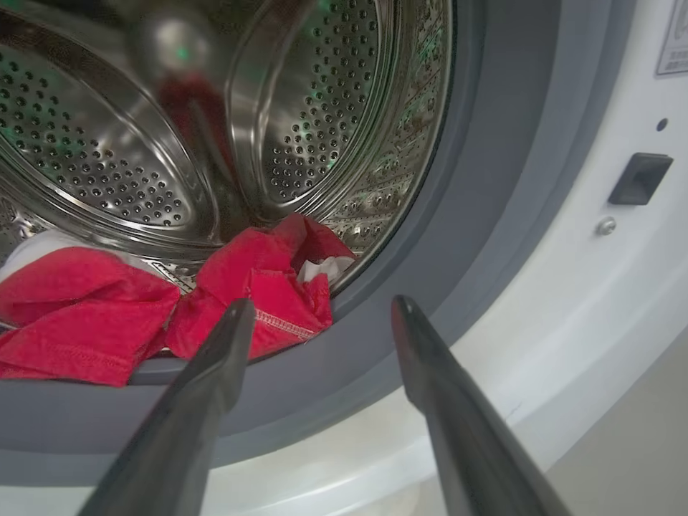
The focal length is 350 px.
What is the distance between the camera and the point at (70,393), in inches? 7.1
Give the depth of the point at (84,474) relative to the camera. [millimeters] 156
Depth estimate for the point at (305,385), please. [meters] 0.190
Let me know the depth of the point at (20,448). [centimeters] 14.9
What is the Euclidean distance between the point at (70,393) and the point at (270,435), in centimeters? 11.7
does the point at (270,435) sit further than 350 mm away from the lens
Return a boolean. false
